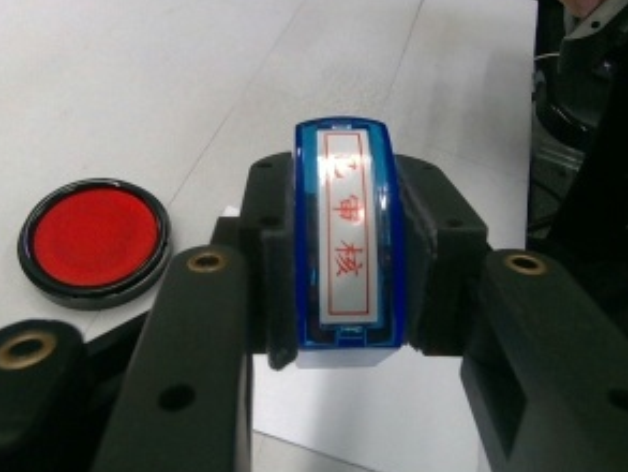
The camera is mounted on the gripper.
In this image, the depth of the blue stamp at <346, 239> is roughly 9.8 cm.
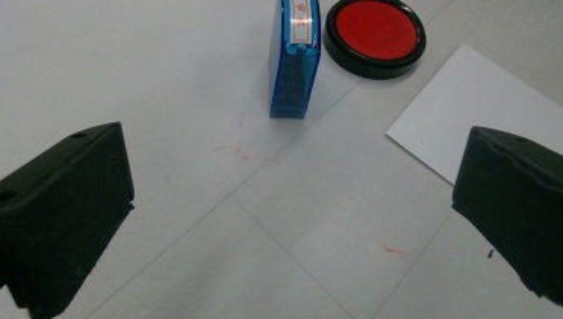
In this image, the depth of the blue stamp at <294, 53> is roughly 15.7 cm.
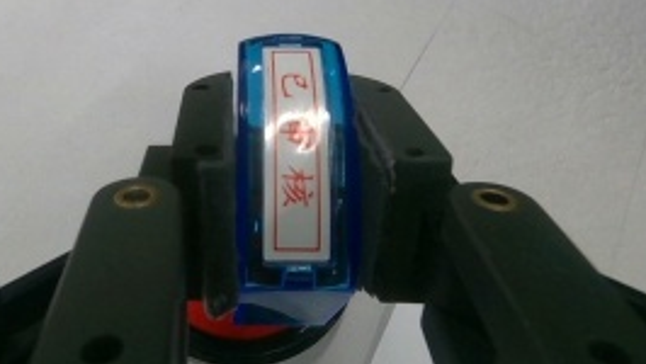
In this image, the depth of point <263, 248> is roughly 9.6 cm.
